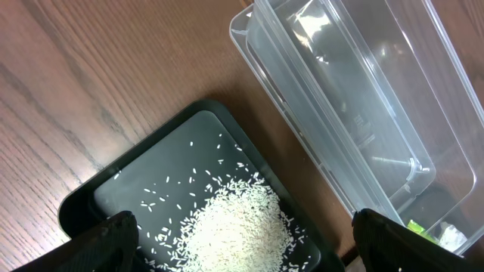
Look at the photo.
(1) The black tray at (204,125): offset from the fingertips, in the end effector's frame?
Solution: 1.7 inches left, 1.5 inches down, 7.3 inches forward
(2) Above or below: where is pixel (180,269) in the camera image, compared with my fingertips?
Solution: Below
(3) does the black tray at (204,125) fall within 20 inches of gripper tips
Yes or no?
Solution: Yes
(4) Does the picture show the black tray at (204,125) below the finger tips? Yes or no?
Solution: No
